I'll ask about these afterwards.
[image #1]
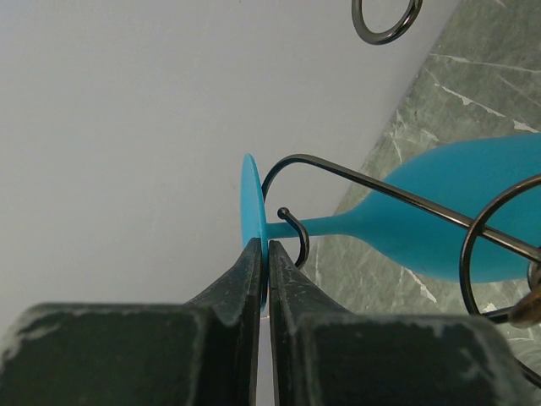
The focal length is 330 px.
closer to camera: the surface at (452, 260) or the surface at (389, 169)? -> the surface at (452, 260)
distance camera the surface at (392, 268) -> 485 millimetres
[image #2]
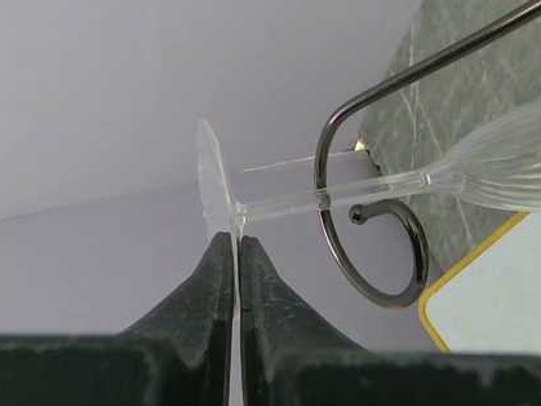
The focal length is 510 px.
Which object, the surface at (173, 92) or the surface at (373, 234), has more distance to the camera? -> the surface at (373, 234)
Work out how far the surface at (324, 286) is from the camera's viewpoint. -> 609 millimetres
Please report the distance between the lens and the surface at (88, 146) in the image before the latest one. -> 352 millimetres
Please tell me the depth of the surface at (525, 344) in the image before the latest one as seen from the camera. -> 343 millimetres
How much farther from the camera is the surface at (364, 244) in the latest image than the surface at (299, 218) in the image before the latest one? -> 91 millimetres
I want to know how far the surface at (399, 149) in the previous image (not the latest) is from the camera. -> 490 millimetres
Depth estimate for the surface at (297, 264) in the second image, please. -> 619 millimetres
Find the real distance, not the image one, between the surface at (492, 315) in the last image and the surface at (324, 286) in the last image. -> 231 millimetres
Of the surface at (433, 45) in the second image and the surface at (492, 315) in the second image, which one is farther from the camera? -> the surface at (433, 45) in the second image
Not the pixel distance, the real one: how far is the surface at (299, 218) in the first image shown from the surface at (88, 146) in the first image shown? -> 338 millimetres
